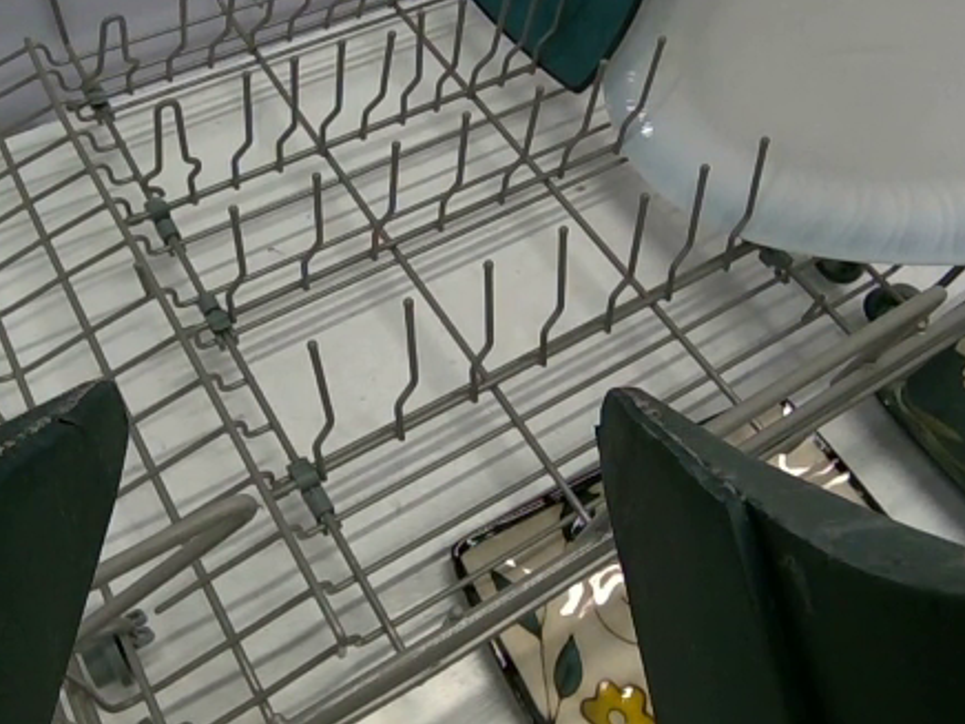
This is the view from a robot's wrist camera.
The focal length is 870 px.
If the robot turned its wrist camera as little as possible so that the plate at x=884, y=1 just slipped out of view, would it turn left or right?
left
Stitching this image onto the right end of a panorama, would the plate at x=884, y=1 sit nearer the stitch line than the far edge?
no
